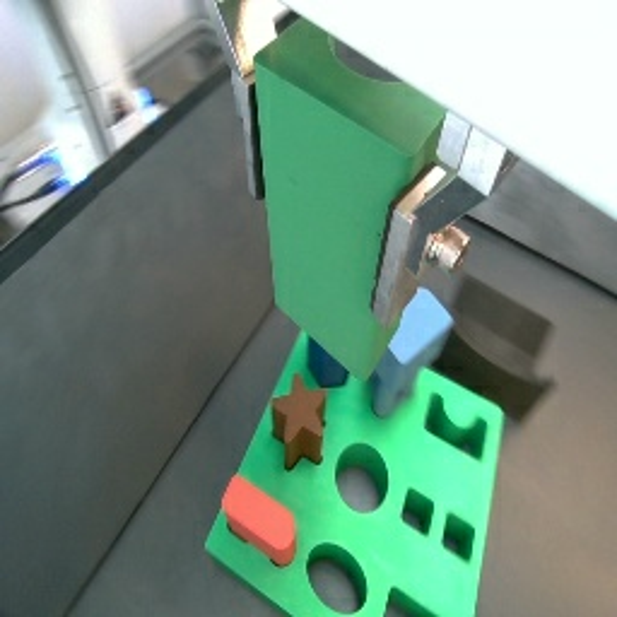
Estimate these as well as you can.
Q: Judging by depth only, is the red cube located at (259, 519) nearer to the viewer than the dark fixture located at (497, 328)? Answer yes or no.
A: yes
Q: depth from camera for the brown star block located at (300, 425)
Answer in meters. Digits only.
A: 0.341
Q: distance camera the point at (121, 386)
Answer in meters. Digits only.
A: 0.393
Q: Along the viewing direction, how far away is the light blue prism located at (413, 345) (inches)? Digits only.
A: 12.6
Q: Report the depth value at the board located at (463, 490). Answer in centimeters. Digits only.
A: 36.5
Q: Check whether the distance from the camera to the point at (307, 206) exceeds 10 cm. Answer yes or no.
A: yes
